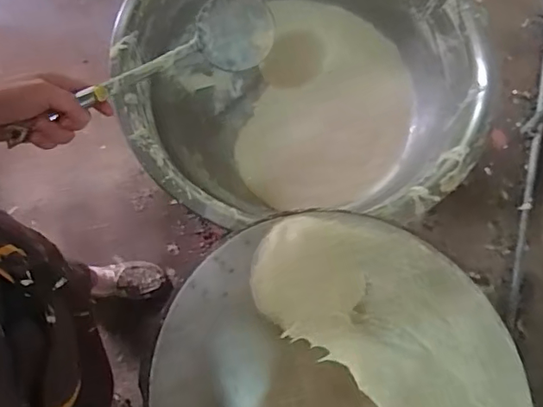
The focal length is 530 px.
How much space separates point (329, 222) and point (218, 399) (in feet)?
0.761

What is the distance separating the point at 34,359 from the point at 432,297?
423mm

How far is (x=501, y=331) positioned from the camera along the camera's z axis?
2.034 ft

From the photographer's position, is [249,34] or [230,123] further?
[230,123]

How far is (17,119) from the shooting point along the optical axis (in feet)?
1.508

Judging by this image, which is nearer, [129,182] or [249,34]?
[249,34]

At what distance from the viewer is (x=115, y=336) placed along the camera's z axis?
4.434ft

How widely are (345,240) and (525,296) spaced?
1047 millimetres

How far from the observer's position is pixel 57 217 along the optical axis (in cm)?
145.5

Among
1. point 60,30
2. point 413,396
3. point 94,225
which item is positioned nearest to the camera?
point 413,396

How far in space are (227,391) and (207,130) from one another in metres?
0.479

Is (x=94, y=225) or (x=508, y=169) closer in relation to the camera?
(x=94, y=225)

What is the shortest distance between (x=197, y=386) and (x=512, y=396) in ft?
1.084

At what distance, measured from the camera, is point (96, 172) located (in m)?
1.478

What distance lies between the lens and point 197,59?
0.957 meters

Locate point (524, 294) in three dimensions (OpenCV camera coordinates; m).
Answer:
(0.651, 0.231, 1.488)

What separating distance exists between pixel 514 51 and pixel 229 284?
148.3 centimetres

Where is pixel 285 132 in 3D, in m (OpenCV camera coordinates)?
(0.023, -0.125, 0.923)

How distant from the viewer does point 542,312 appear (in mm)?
1479

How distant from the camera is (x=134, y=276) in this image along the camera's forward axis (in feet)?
4.500

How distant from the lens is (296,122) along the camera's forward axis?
929mm

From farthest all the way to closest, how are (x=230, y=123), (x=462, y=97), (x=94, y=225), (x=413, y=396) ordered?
(x=94, y=225), (x=230, y=123), (x=462, y=97), (x=413, y=396)

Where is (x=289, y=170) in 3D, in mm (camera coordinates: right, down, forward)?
(29, -57, 901)
